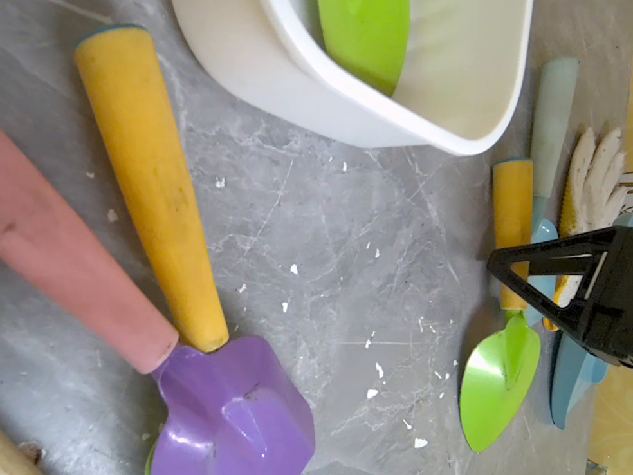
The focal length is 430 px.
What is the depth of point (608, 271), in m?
0.242
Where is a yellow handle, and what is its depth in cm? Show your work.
Position in the image: (118, 60)
Edges: (125, 201), (191, 178)
Size in the image = √((191 - 125)² + (201 - 178)²) = 70 px
Actual size ≈ 2.2 cm
Distance from the camera = focal length × actual size / size in the image = 430 × 2.2 / 70 = 13.5 cm
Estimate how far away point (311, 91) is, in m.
0.139
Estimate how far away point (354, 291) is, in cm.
24.0
